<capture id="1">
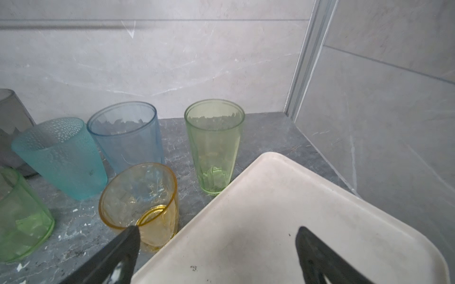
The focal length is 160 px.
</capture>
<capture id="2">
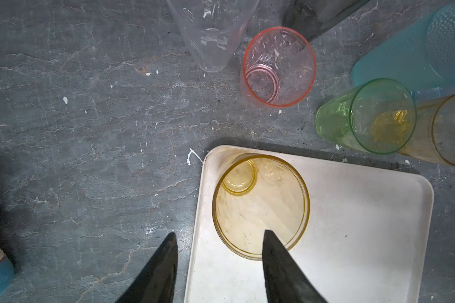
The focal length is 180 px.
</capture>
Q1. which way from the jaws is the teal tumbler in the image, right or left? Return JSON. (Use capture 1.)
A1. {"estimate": "left"}

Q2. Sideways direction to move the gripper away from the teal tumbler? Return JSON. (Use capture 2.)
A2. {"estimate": "left"}

